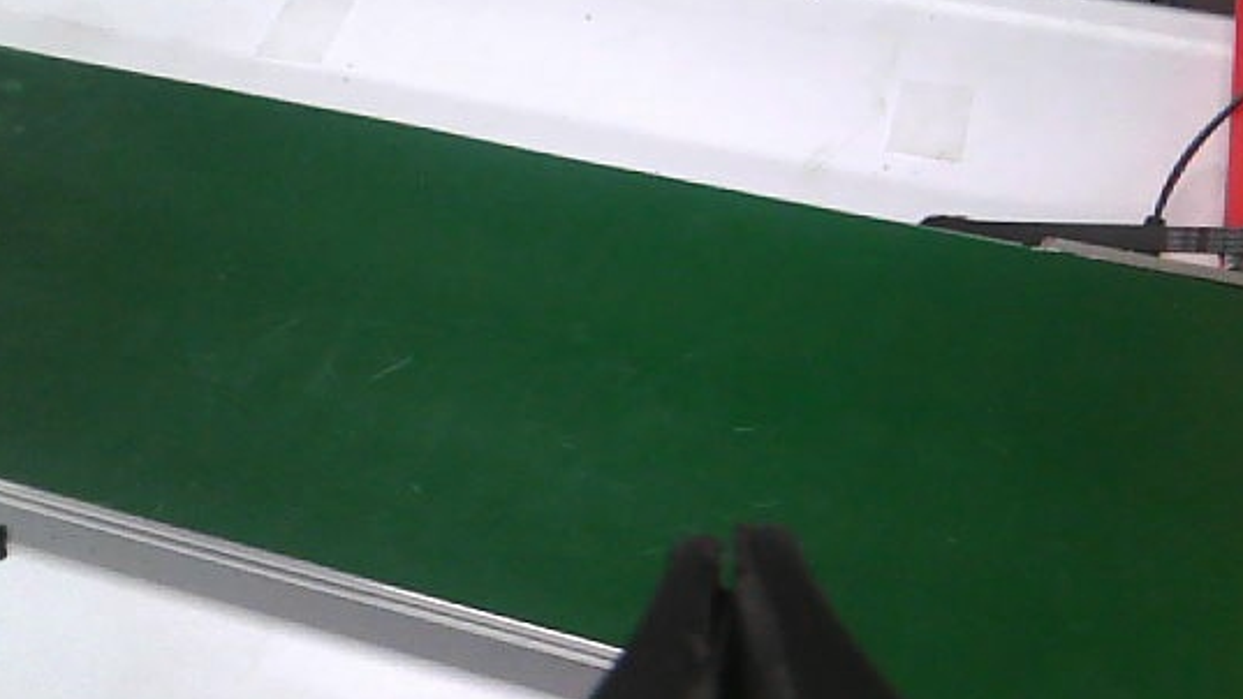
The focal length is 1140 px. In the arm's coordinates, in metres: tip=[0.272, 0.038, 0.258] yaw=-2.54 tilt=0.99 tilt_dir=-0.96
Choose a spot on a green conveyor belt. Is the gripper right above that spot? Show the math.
Green conveyor belt: at (434, 362)
Where the gripper would land: below the image
Error right in the image ~ -0.093 m
Error up in the image ~ 0.142 m
Image right, in the arm's axes = (cos(yaw), sin(yaw)) = (cos(-2.54), sin(-2.54)) = (-0.824, -0.566)
Image up, in the arm's axes = (-sin(yaw), cos(yaw)) = (0.566, -0.824)
Move = error right * image right + error up * image up = -0.093 * (-0.824, -0.566) + 0.142 * (0.566, -0.824) = (0.157, -0.064) m
Target = tip + move = (0.272, 0.038) + (0.157, -0.064) = (0.429, -0.026) m
Distance to move = sqrt(0.157**2 + (-0.064)**2) = 0.170 m
Lined up (within 0.02 m)? 0.170 >= 0.02, so no
